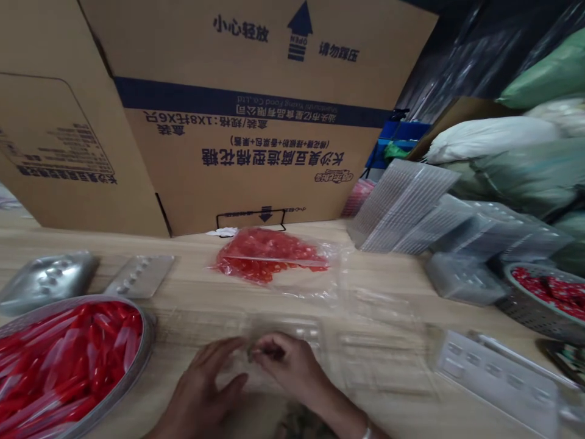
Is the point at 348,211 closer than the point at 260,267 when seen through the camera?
No

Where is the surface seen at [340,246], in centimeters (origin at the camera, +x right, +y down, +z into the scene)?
(14.6, 11.1, 62.5)

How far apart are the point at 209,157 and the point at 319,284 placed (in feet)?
1.637

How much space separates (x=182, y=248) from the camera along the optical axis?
54.0 centimetres

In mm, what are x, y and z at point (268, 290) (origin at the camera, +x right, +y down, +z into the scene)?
(-59, 225, 457)

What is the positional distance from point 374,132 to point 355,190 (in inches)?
10.99

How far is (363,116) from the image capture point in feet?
1.732

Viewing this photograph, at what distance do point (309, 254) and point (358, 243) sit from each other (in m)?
0.210

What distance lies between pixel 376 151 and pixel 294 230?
1306 mm

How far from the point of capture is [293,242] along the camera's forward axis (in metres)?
0.585

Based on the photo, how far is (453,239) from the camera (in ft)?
2.097

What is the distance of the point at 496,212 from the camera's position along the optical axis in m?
0.589

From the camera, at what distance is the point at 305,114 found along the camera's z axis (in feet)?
1.518

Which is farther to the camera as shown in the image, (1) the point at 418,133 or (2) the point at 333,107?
(1) the point at 418,133

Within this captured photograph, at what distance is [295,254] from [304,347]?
29.2cm

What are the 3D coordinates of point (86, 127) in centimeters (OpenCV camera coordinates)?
(-39.5, -23.5, 32.8)

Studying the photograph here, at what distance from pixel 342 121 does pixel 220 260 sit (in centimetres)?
57.1

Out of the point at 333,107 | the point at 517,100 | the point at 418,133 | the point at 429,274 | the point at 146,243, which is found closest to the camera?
the point at 333,107

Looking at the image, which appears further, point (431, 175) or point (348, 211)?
point (348, 211)

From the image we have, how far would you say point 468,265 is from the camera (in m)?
0.619

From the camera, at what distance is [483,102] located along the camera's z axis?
131.8cm

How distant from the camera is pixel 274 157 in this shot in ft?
1.695

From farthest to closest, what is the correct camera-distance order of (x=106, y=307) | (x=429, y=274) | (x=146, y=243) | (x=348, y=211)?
(x=348, y=211) → (x=429, y=274) → (x=146, y=243) → (x=106, y=307)
